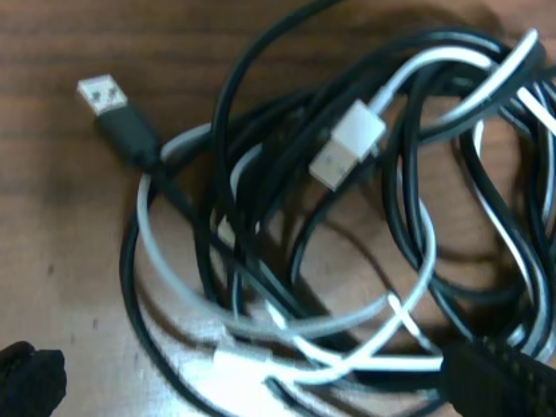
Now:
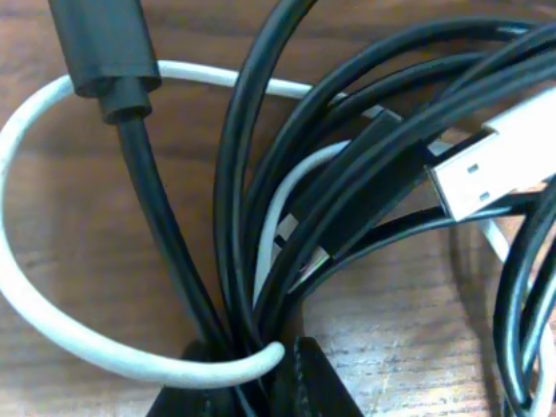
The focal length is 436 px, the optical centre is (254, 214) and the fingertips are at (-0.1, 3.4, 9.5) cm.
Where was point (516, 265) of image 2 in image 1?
[387, 188]
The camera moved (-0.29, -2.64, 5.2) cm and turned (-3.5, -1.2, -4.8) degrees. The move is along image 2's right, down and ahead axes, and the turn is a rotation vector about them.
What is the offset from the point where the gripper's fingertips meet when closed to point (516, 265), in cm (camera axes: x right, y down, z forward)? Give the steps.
Match in image 1: (387, 188)
Lens distortion: small
Corrected for the turn = (387, 188) rotated by (3.5, 1.2, 4.8) degrees = (401, 173)
Disparity in x = 401 - 516 = -115 px
Pixels from centre = 401 - 254 = 147 px
Depth = (focal length × move right - pixels from centre × move ahead) / disparity = (436 × (-0.29) - 147 × 5.2) / (-115) = (-126.44 - 764.4) / (-115) = -890.84 / (-115) = 7.7 cm
Right of the camera = (x - centre x) × depth / focal length = (516 - 254) × 7.7 / 436 = 4.6 cm
Down from the camera = (y - centre y) × depth / focal length = (265 - 214) × 7.7 / 436 = 0.9 cm
From the fingertips = (right, down, depth) - fingertips = (4.6, 0.9, 7.7) - (-0.1, 3.4, 9.5) = (4.7, -2.5, -1.8) cm
Is that point where the fingertips would close? no
